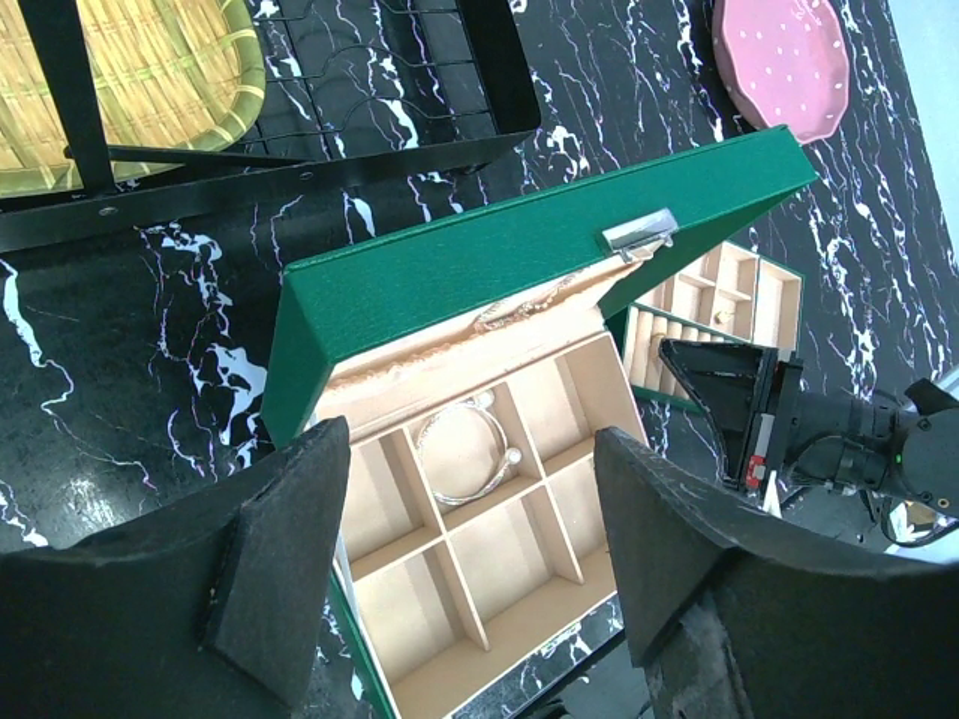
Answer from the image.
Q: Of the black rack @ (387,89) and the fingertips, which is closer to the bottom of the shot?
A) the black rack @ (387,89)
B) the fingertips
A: B)
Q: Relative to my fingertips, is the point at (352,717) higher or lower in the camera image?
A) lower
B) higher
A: A)
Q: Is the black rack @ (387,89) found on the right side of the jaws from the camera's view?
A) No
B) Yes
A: A)
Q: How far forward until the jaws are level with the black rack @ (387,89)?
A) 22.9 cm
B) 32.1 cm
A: B)
